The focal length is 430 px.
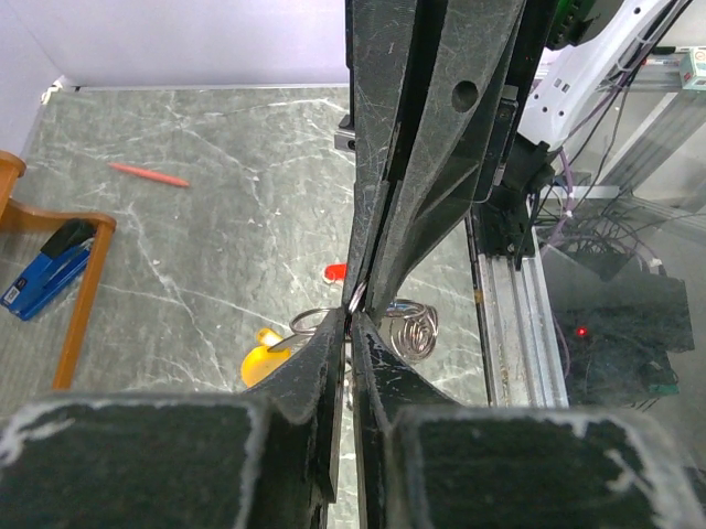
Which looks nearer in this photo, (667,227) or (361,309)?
(361,309)

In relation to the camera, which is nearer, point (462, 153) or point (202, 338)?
point (462, 153)

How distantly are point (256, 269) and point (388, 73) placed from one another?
19.73 inches

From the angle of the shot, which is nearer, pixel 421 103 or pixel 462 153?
pixel 421 103

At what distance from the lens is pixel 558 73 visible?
0.46 m

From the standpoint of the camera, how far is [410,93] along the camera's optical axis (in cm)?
14.6

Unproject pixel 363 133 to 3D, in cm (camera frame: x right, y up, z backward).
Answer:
(0.4, 4.5, -14.5)

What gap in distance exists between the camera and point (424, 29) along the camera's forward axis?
13.8cm

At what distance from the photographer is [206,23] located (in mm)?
700

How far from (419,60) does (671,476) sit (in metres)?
0.14

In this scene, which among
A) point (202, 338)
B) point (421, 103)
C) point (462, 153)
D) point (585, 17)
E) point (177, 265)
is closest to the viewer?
point (421, 103)

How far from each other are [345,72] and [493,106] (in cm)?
70.5

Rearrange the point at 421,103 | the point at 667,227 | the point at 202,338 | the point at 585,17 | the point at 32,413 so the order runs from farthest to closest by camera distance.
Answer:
the point at 667,227
the point at 202,338
the point at 585,17
the point at 421,103
the point at 32,413

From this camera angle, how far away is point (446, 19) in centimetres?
12.9

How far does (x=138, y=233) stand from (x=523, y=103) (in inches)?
24.04

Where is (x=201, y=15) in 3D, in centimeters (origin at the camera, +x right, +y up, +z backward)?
(-24.3, 40.5, -68.8)

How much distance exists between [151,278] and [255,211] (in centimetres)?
17.6

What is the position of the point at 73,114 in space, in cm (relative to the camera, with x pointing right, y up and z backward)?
(-48.3, 26.6, -74.1)

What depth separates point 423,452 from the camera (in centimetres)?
3.2

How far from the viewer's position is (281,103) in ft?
2.45

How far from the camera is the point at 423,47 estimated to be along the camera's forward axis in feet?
0.46

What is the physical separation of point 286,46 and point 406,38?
69.5 cm

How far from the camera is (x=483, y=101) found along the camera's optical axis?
0.15m
